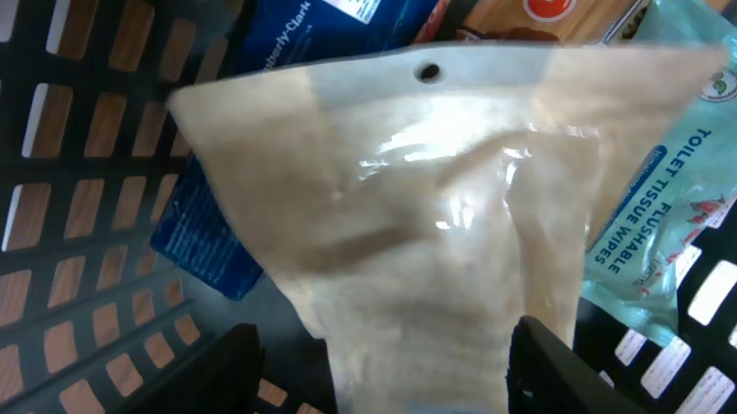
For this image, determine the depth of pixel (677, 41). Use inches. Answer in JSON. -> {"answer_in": 6}
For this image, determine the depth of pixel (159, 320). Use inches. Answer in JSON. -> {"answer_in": 9}
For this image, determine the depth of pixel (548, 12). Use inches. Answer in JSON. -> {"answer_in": 7}
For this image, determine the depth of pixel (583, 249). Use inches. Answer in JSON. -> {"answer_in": 7}
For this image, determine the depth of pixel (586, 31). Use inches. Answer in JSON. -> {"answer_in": 7}
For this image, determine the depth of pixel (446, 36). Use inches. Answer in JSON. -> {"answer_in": 7}
